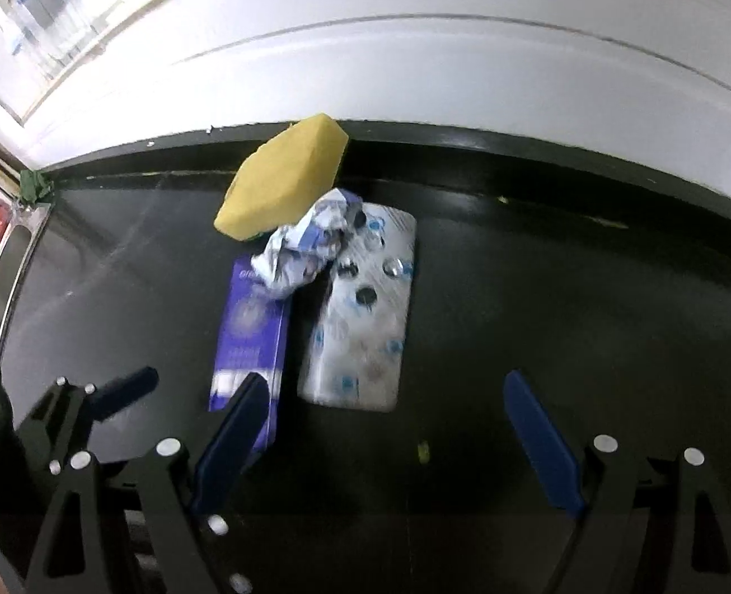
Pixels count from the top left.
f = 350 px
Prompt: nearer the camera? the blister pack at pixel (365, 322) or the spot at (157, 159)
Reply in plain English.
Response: The blister pack at pixel (365, 322).

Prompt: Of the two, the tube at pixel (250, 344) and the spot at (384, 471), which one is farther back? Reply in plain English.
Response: The tube at pixel (250, 344), by depth.

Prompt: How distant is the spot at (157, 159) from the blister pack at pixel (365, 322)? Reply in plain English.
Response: Estimated: 30.1 centimetres.

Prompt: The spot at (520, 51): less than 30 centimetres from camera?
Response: yes

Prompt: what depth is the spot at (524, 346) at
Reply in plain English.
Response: Depth: 17.2 centimetres.

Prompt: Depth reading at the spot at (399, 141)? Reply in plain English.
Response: I'd estimate 19.5 centimetres.

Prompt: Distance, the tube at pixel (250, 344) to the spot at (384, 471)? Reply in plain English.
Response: ~10.5 centimetres

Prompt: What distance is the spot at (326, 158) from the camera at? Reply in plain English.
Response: 17.5 centimetres or so.

